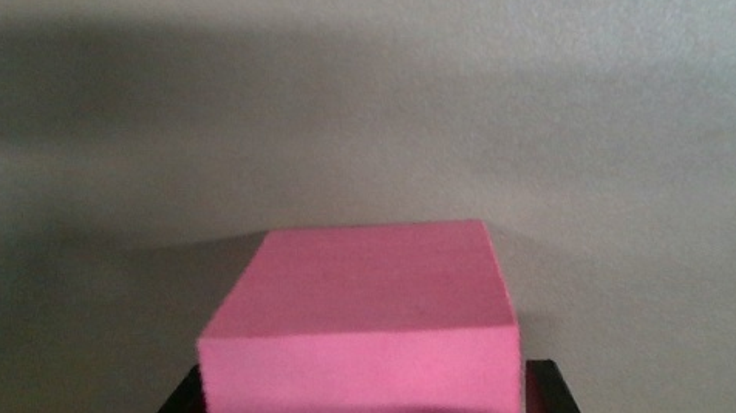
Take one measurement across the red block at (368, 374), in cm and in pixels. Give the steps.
Physical size ≈ 5.9 cm
Edge pixels: (203, 374), (518, 374)
Size in the image = 518 - 203 = 315 px
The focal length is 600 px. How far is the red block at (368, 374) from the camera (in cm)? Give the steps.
Distance from the camera = focal length × physical size / size in the image = 600 × 5.9 / 315 = 11.2 cm
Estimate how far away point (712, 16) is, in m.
0.155
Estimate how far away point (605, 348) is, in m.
0.176
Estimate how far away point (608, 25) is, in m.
0.155
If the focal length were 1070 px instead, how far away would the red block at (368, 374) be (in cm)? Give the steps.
Distance from the camera = focal length × physical size / size in the image = 1070 × 5.9 / 315 = 20.0 cm
